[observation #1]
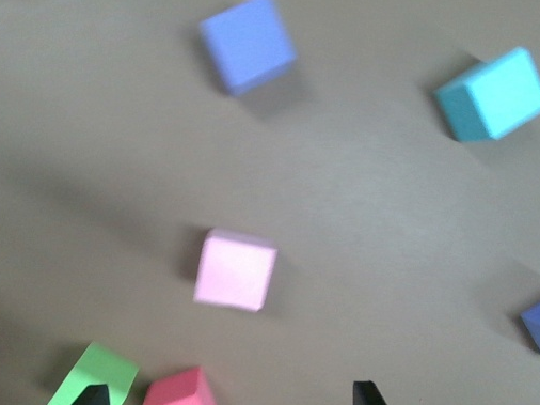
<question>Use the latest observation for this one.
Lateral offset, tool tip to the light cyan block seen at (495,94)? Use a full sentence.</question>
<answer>The side-to-side move that centers the gripper on the light cyan block seen at (495,94) is 23.1cm right.</answer>
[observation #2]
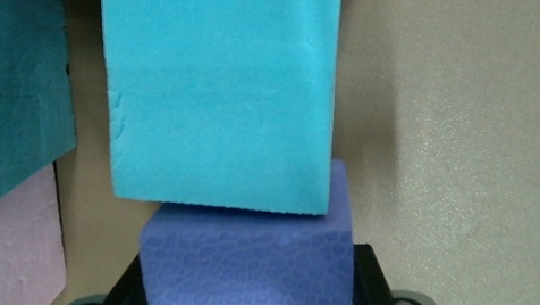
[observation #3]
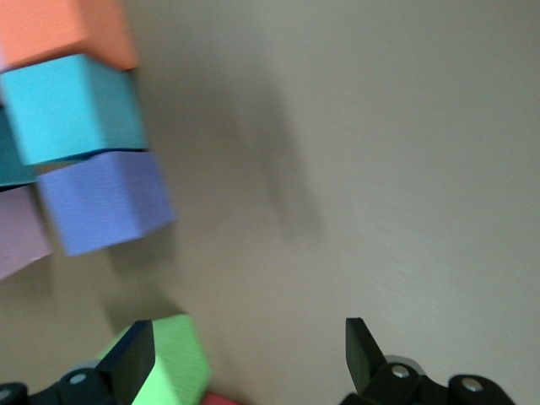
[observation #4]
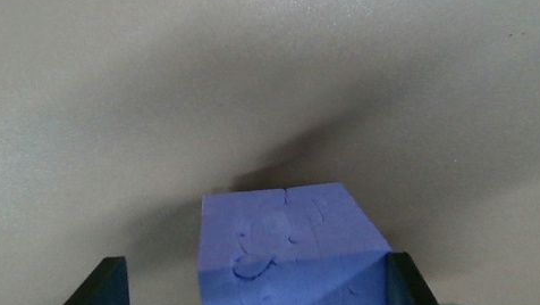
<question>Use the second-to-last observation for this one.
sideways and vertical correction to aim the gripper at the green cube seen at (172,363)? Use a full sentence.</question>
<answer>To aim the arm at the green cube seen at (172,363), jog it 6.5cm left and 7.3cm down.</answer>
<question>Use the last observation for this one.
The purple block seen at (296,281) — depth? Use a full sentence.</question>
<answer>The depth of the purple block seen at (296,281) is 13.7cm.</answer>
